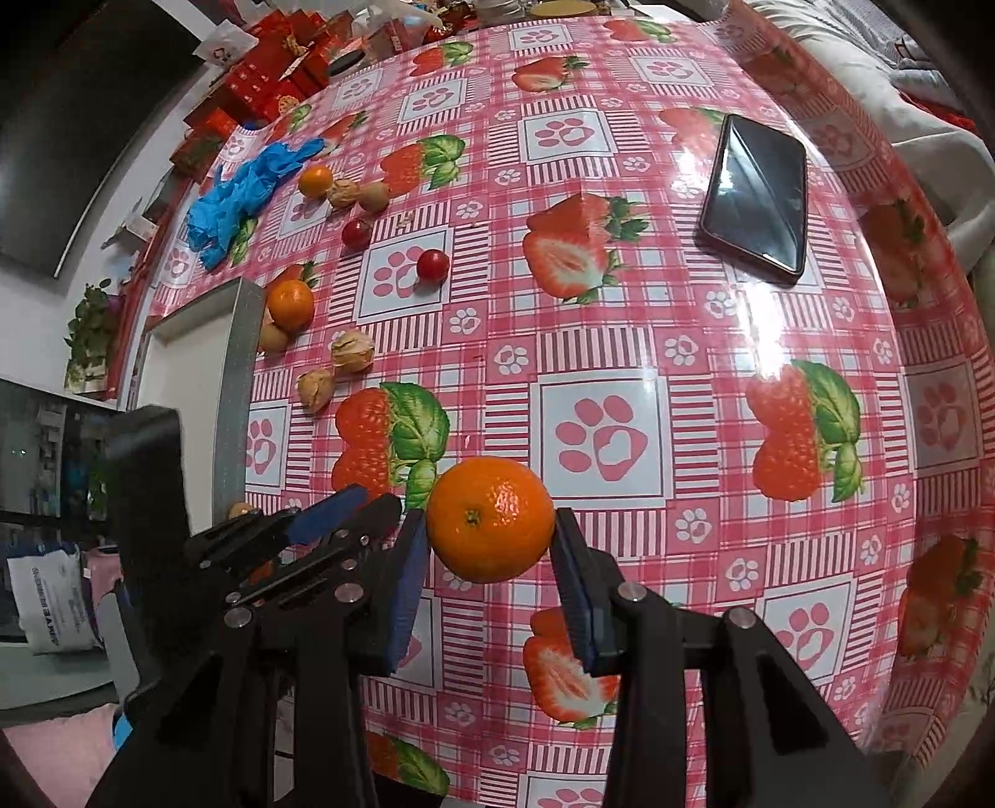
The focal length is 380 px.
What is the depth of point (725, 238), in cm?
18.4
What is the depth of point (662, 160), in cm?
21.4
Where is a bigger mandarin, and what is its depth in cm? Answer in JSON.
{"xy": [492, 517], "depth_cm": 10.3}
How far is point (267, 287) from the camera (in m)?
0.307
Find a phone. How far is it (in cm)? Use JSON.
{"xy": [754, 211], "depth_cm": 17.9}
